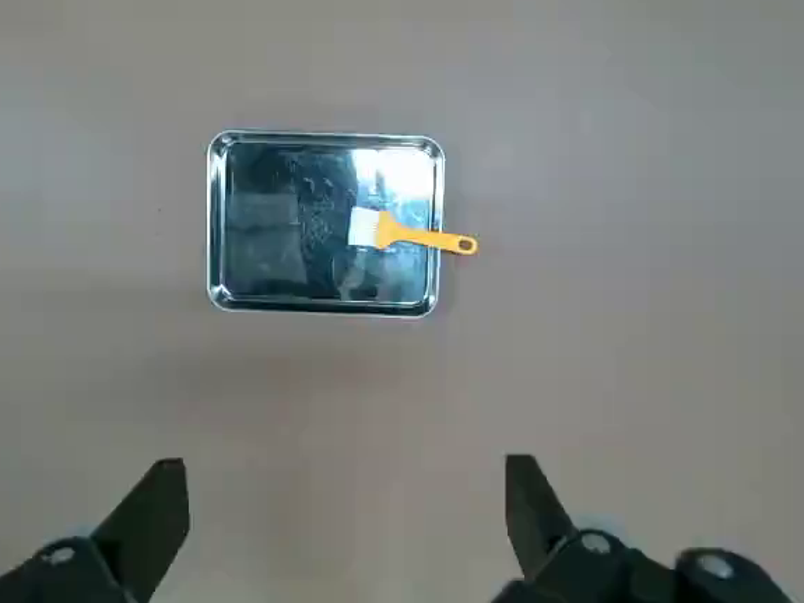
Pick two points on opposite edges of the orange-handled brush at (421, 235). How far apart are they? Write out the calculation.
True span ~ 14.6 cm
Endpoints: (349, 225), (477, 243)
Span in the image = sqrt((477 - 349)**2 + (243 - 225)**2) = 129 px
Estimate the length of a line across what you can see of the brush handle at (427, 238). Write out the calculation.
True span ~ 9.2 cm
Endpoints: (397, 234), (477, 247)
Span in the image = sqrt((477 - 397)**2 + (247 - 234)**2) = 81 px
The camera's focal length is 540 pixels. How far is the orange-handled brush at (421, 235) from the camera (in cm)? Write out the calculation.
Distance from the camera = focal length * true span / span in the image = 540 * 14.6 / 129 = 61.1 cm
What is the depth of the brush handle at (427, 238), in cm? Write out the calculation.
Distance from the camera = focal length * true span / span in the image = 540 * 9.2 / 81 = 61.3 cm
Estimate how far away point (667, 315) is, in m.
0.631
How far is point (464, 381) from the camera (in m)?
0.646
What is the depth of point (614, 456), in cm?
65.1
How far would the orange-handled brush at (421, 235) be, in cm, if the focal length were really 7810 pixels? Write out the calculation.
Distance from the camera = focal length * true span / span in the image = 7810 * 14.6 / 129 = 883.9 cm
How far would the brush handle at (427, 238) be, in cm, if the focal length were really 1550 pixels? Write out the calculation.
Distance from the camera = focal length * true span / span in the image = 1550 * 9.2 / 81 = 176.0 cm
